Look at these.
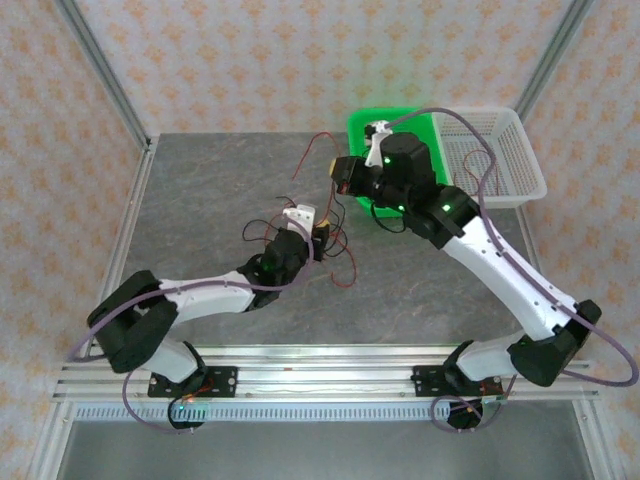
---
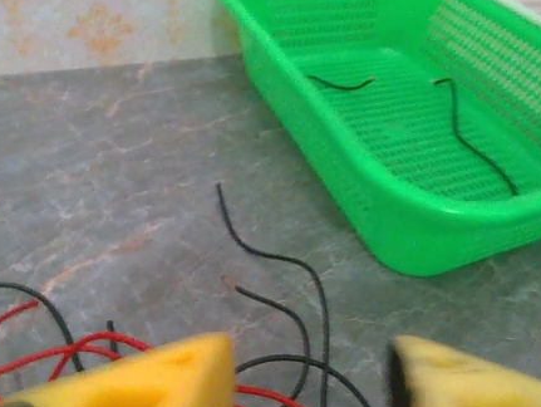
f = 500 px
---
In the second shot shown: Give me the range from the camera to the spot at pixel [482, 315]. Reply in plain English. It's roughly 31.1 cm from the lens.
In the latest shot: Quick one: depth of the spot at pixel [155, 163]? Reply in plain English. 39.9 cm or so.
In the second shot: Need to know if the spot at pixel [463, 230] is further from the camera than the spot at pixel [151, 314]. no
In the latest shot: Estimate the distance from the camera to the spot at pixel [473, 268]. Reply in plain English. 34.0 cm from the camera.
